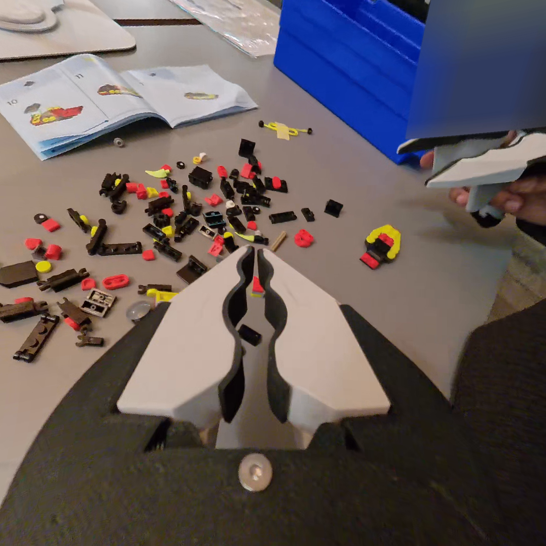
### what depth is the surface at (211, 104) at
About 342 mm

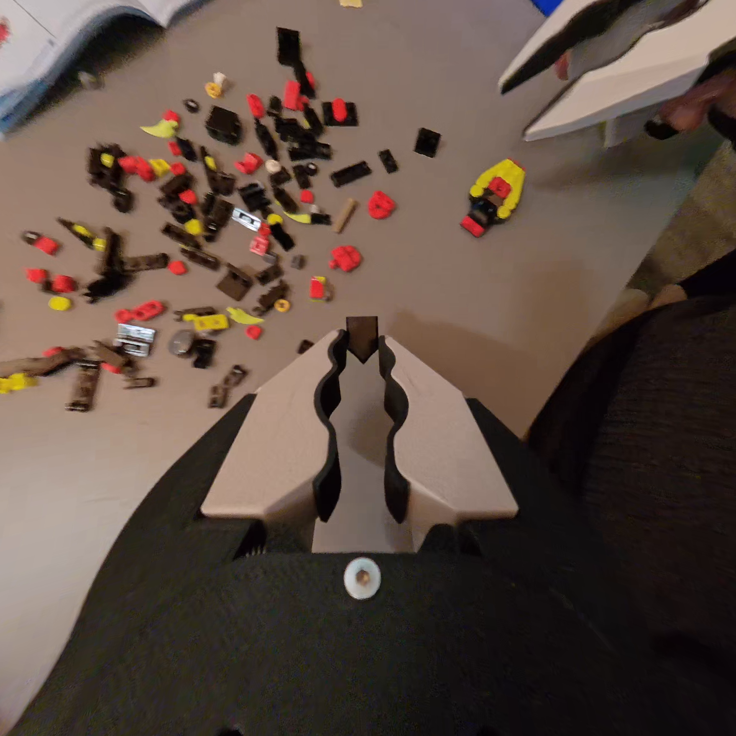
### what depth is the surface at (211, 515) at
About 63 mm

